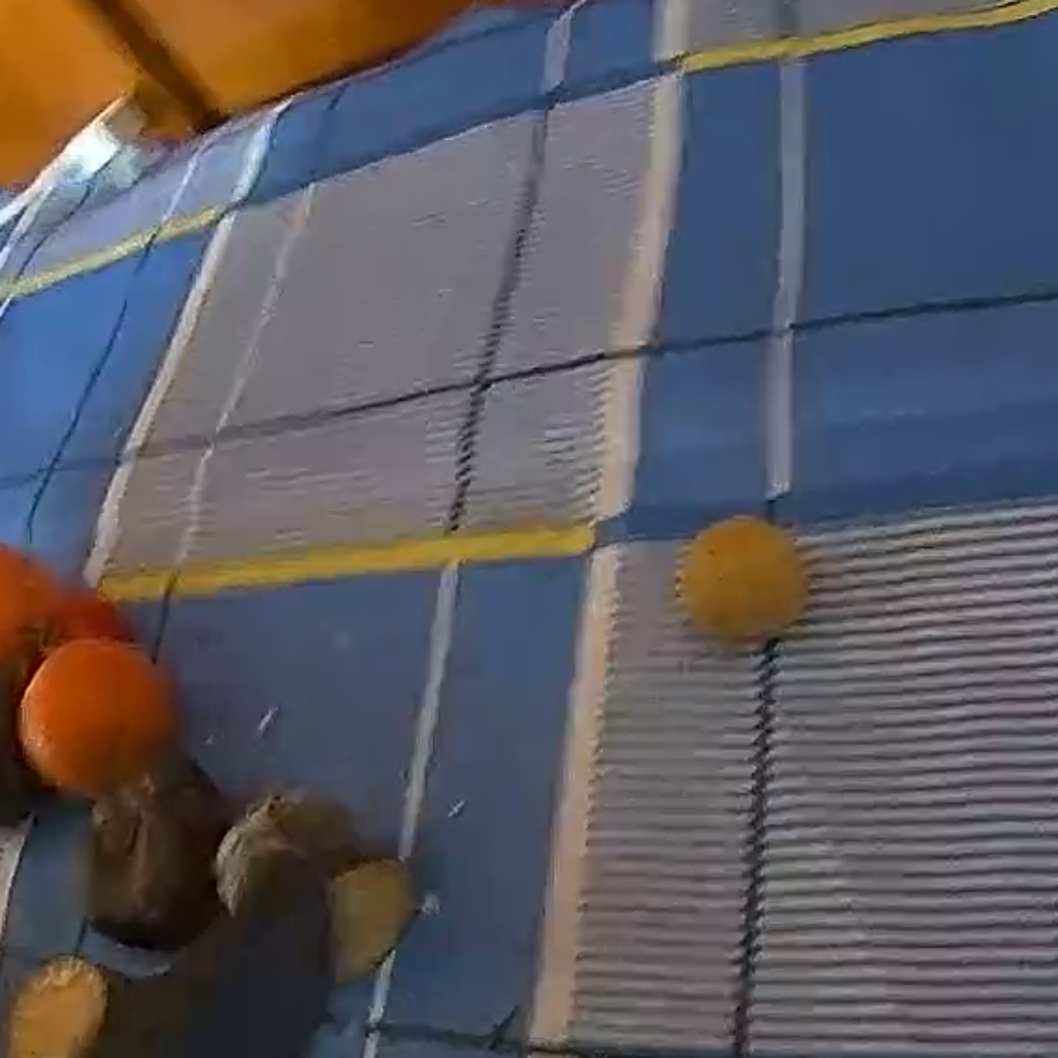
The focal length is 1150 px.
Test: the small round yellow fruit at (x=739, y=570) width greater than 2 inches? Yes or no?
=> no
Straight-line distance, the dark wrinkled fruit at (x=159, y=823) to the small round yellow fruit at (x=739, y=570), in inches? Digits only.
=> 5.3
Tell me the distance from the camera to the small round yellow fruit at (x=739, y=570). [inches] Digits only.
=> 8.3
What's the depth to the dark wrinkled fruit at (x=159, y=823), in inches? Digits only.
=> 8.8
